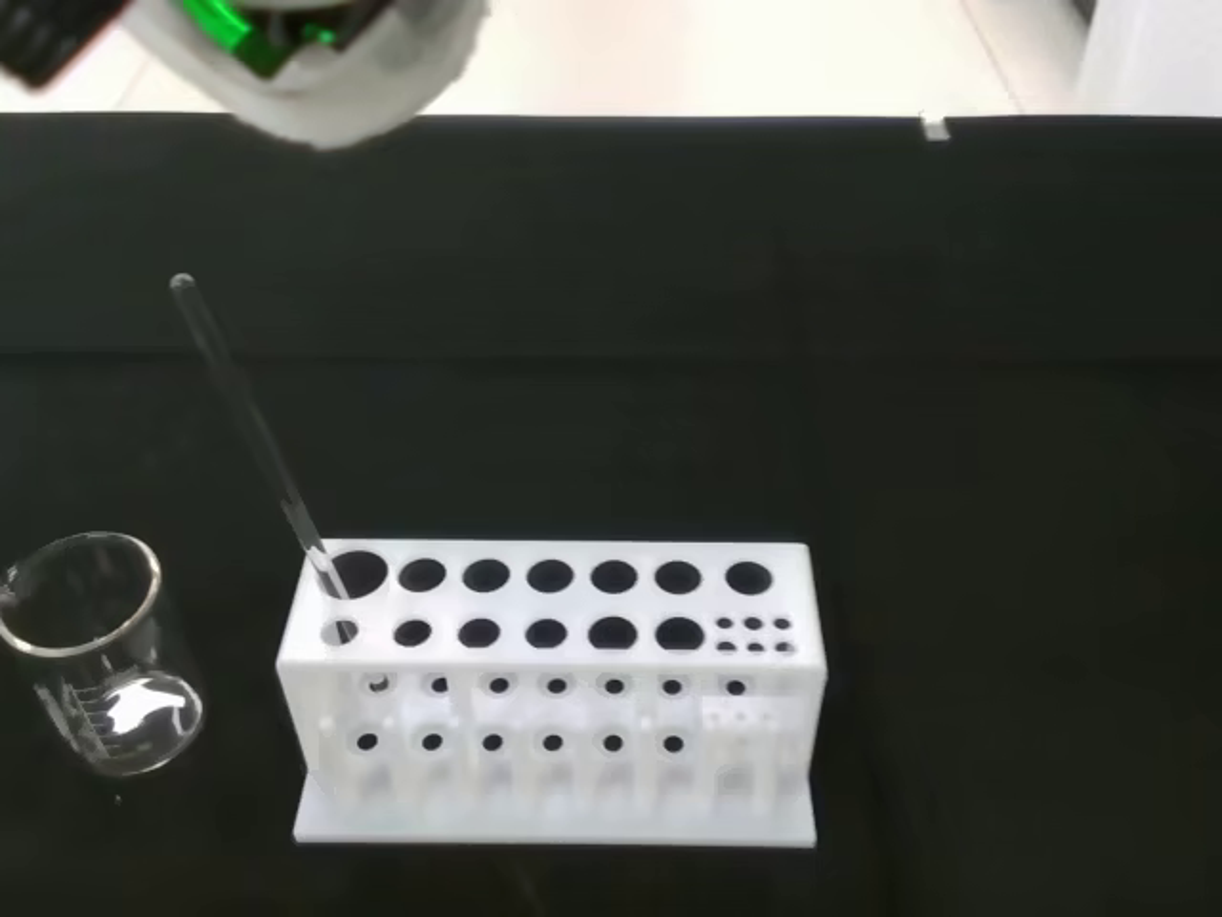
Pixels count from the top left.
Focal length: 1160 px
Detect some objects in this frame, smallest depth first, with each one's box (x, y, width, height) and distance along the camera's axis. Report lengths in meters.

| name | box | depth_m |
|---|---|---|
| glass stirring rod | [170, 273, 179, 327] | 0.461 |
| white test tube rack | [277, 539, 550, 307] | 0.495 |
| glass beaker | [0, 533, 204, 243] | 0.535 |

